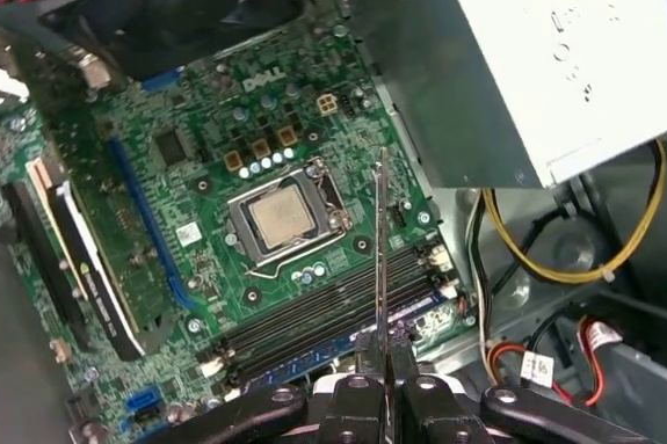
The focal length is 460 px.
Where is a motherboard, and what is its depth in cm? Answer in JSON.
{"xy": [185, 212], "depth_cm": 28.4}
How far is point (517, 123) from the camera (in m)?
0.158
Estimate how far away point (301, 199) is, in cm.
28.6
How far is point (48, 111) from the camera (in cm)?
21.7
